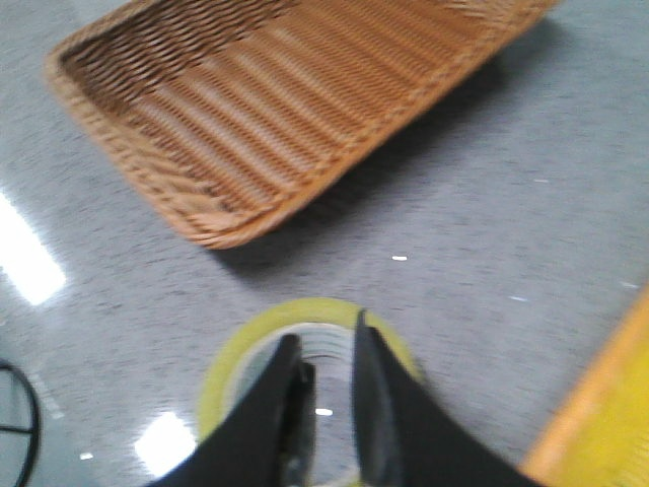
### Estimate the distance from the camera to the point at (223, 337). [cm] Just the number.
31.8

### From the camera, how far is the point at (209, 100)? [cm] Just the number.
41.7

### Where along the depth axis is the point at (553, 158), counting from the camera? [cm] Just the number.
37.2

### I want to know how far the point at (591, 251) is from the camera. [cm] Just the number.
33.0

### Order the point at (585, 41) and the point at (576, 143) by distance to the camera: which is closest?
point at (576, 143)

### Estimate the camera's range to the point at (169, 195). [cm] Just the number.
30.3

